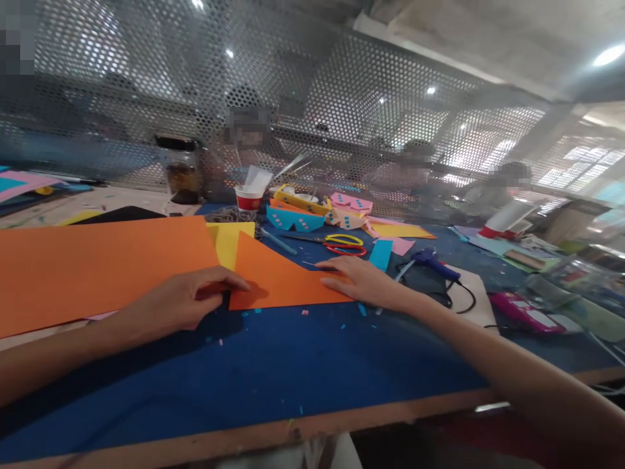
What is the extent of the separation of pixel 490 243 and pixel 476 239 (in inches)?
2.12

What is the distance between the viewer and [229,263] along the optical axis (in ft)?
1.15

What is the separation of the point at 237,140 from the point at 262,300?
0.95 metres

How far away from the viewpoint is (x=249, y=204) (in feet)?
1.72

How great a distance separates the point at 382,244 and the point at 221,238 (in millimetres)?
382

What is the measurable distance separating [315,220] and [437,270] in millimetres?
320

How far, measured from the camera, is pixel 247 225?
44.2cm

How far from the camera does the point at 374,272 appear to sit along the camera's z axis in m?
0.30

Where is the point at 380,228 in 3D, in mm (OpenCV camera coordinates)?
(210, -24, 619)

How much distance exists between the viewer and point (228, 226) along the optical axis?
43.0 cm

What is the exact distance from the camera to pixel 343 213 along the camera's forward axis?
564mm

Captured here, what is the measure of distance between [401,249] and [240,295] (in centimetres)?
41.0

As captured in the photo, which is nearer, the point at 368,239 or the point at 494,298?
the point at 494,298

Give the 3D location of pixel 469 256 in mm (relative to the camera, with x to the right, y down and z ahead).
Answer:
(458, 87, 573)

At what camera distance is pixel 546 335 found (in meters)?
0.32

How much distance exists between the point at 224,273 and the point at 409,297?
24.6cm

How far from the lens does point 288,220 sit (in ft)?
1.63

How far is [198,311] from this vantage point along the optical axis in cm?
23.1

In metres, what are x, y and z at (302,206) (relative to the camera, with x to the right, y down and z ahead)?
(-0.025, -0.096, 0.523)
